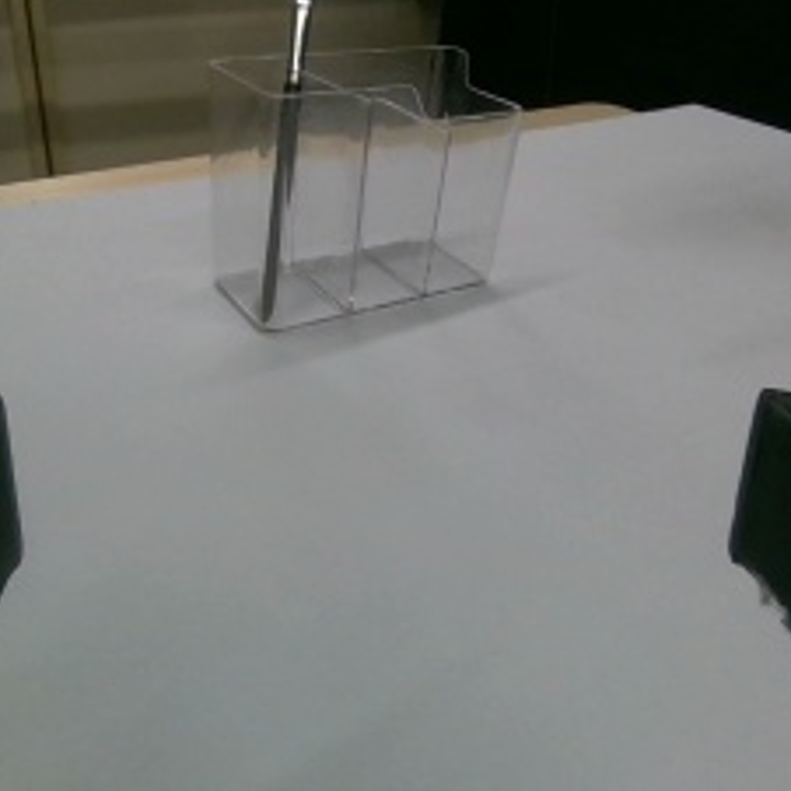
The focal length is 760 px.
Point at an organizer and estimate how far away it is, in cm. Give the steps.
Pixel: (386, 204)
Endpoints: (214, 196), (504, 180)
Apparent size = sqrt((504 - 214)**2 + (196 - 180)**2) = 290 px
Actual size ~ 13.0 cm
Distance = focal length * actual size / apparent size = 760 * 13.0 / 290 = 34.1 cm
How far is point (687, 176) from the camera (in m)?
0.53
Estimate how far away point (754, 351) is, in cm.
33.5
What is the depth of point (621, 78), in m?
1.37
